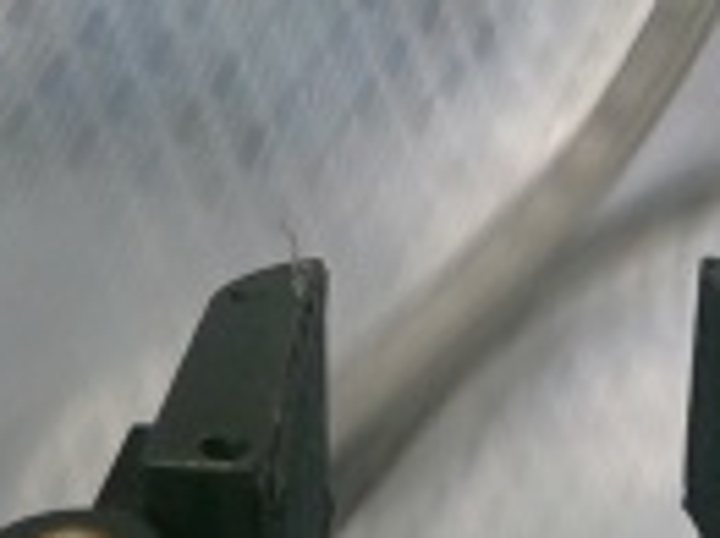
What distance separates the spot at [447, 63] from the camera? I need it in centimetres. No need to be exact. About 19 cm
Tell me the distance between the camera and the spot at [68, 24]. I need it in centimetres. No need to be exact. About 19 cm
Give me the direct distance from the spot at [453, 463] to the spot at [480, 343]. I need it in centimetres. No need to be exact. About 2 cm
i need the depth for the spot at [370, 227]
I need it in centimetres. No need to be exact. About 17 cm
